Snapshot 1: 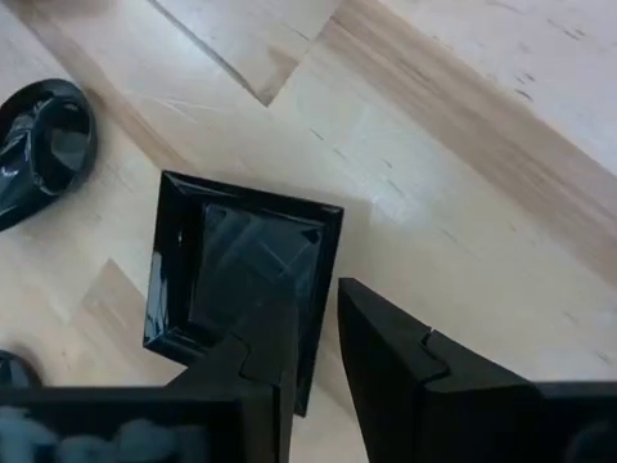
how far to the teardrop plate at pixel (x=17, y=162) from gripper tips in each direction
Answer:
left 11.8 centimeters; up 2.2 centimeters; forward 6.8 centimeters
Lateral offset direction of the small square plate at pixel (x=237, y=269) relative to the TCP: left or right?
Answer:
left
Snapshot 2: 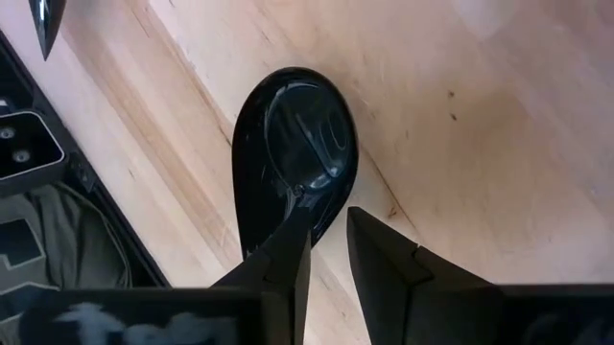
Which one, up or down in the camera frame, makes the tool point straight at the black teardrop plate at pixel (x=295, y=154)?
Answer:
up
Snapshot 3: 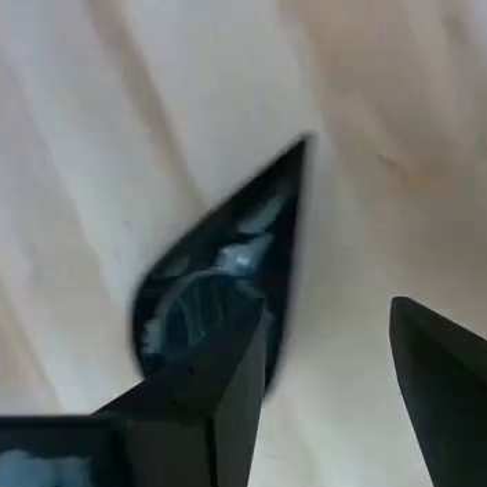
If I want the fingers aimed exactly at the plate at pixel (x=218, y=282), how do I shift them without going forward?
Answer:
left 3.1 centimeters; up 0.3 centimeters
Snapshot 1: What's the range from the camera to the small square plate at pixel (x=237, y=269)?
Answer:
14.2 centimeters
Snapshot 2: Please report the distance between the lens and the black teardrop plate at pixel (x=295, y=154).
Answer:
11.4 centimeters
